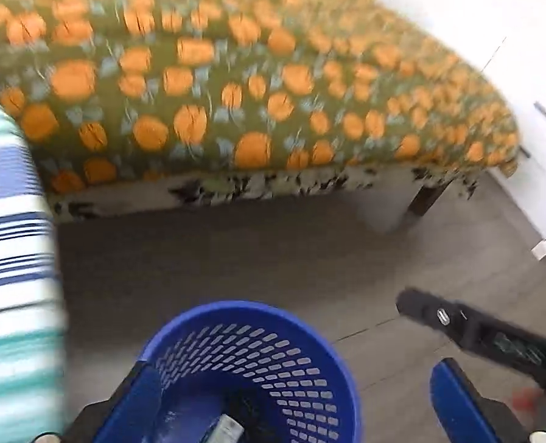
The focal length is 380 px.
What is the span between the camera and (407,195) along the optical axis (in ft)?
4.054

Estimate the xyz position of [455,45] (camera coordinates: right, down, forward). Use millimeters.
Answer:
(907, -935, 1599)

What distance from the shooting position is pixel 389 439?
61.4cm

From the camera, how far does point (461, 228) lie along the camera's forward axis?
1.236m

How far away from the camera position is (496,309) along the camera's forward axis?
0.996 metres

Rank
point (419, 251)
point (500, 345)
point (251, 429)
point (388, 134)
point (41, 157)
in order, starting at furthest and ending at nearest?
point (419, 251) → point (388, 134) → point (251, 429) → point (41, 157) → point (500, 345)

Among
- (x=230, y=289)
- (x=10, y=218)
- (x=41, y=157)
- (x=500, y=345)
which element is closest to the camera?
(x=500, y=345)

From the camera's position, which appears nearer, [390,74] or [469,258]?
[390,74]

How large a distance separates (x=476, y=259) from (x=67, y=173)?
1.214 metres

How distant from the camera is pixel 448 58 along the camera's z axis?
35.42 inches

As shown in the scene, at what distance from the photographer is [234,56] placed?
17.91 inches

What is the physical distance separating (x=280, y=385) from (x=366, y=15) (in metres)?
0.923

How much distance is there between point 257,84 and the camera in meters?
0.466

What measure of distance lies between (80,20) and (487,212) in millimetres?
1575

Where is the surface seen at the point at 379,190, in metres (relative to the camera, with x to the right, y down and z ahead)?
(0.347, -0.108, 1.189)

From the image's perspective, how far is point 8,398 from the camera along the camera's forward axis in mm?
109

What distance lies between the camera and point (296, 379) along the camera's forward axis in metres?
0.466

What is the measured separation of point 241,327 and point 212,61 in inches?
13.25

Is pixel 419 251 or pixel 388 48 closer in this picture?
pixel 388 48

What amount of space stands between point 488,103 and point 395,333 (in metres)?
0.643

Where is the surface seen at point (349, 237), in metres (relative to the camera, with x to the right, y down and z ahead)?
(0.202, 0.041, 0.969)

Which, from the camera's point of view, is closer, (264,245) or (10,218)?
(10,218)

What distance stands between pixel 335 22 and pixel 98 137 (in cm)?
53.4
